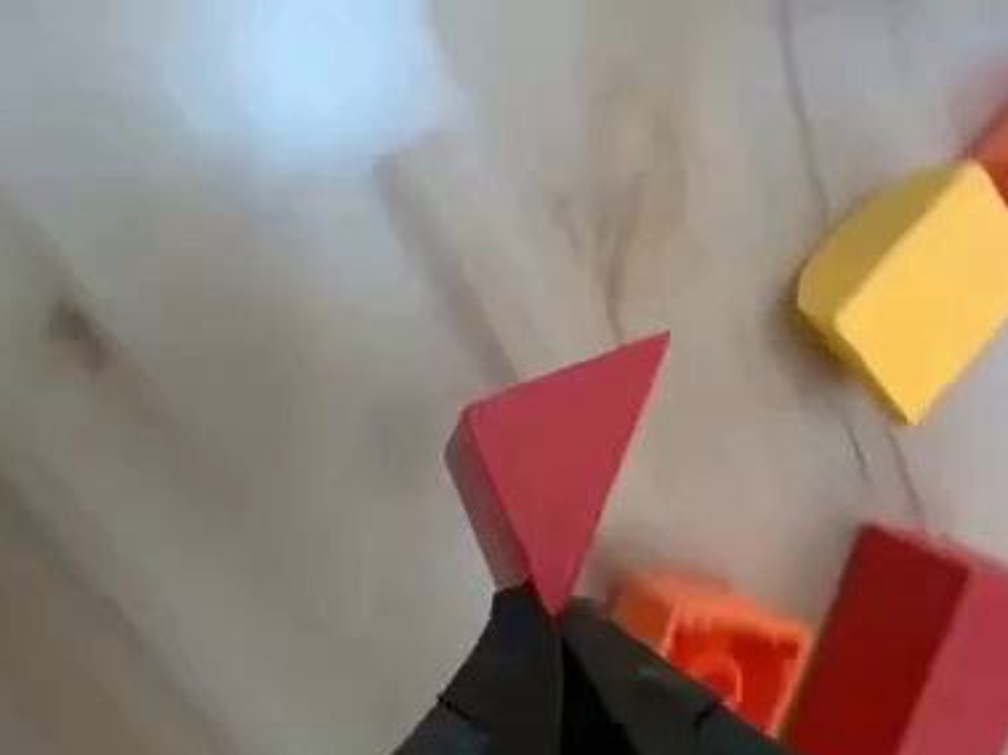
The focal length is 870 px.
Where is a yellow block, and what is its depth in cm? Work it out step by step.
Pixel: (921, 275)
Endpoints: (840, 357), (1004, 206)
Size in pixels = √((1004 − 840)² + (357 − 206)²) = 223 px
Real size ≈ 4.0 cm
Distance = focal length × real size / size in pixels = 870 × 4.0 / 223 = 15.6 cm
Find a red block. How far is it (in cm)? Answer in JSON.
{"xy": [945, 620], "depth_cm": 16.5}
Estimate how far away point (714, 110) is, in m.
0.15
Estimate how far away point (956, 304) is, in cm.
15.6
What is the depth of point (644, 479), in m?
0.17
